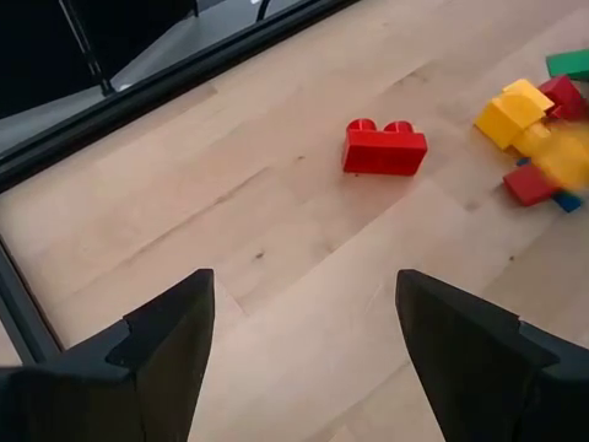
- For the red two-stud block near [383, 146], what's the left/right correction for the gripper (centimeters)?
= right by 8
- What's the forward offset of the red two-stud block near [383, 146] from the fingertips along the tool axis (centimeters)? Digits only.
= 23
